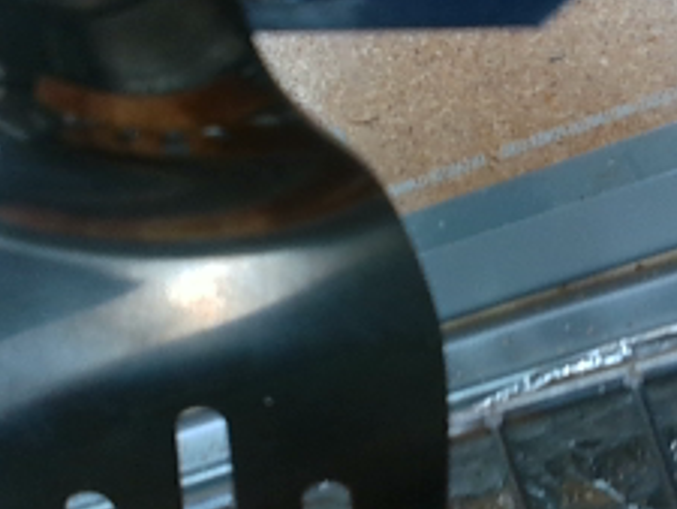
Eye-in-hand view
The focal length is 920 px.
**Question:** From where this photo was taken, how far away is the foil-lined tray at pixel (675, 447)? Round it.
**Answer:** 7 inches.

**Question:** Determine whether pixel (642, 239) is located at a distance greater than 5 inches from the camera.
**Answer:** yes

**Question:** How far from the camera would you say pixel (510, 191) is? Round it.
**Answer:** 7 inches or so.

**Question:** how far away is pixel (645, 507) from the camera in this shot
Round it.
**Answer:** 7 inches from the camera.

